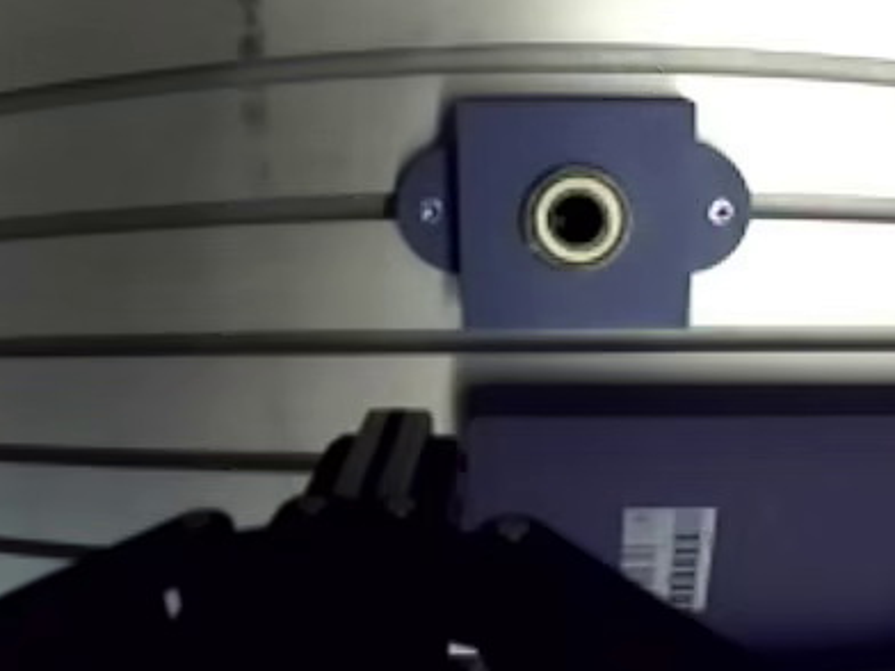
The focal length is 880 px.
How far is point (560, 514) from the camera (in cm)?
33.5
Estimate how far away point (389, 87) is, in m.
0.282
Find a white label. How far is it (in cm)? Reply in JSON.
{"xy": [674, 551], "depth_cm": 34.1}
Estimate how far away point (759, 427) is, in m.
0.323
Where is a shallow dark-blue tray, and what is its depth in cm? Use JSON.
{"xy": [829, 478], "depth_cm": 33.1}
